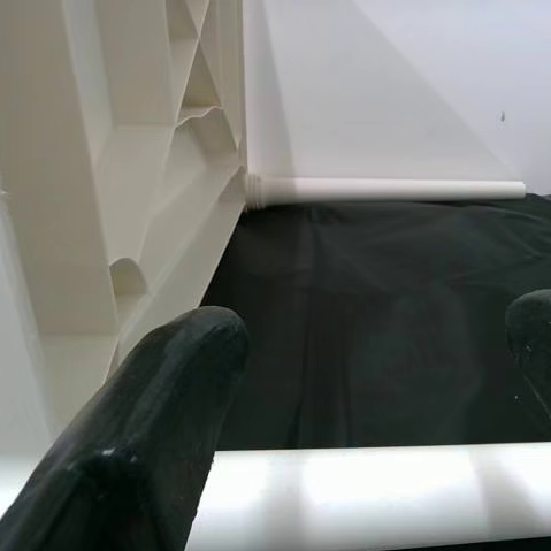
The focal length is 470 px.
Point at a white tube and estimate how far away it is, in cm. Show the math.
Pixel: (266, 190)
Opposite edges: (247, 191), (525, 191)
Size in pixels = 525 - 247 = 278 px
Actual size: about 40.6 cm
Depth = focal length * actual size / size in pixels = 470 * 40.6 / 278 = 68.6 cm
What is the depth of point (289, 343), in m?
0.295
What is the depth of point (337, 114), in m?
0.659
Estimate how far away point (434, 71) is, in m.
0.649
